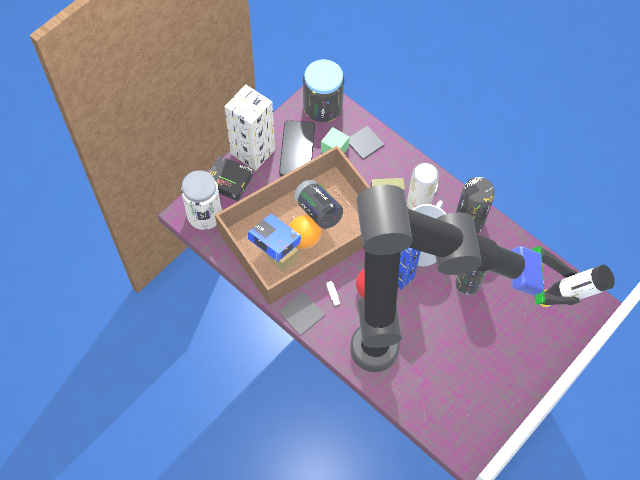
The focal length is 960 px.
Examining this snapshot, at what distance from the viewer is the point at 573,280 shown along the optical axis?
169.9 cm

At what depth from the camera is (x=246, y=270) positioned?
1.97 m

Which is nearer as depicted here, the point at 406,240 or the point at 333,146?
the point at 406,240

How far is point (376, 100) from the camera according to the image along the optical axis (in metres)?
3.08

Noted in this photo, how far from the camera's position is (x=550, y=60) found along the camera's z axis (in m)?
3.15

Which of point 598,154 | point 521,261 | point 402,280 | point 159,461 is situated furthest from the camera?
point 598,154

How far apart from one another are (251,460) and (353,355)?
0.82 metres

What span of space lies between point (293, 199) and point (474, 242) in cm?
60.2

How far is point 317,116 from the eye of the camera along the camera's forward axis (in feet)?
6.95

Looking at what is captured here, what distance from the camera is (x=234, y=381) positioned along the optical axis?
265.9 cm

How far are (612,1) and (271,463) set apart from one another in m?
1.93

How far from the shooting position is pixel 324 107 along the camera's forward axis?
208.3 cm

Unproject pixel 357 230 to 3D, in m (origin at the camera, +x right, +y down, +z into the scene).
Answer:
(0.079, -0.020, 2.020)

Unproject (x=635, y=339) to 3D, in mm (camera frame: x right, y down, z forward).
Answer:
(893, 282, 2728)

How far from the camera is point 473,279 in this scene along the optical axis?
1.89 m

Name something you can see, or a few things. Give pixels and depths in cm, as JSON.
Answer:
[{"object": "block", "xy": [335, 140], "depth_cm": 206.9}, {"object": "jar", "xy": [318, 204], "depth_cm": 192.0}]

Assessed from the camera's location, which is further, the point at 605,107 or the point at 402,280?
the point at 605,107

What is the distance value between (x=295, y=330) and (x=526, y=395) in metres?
0.47
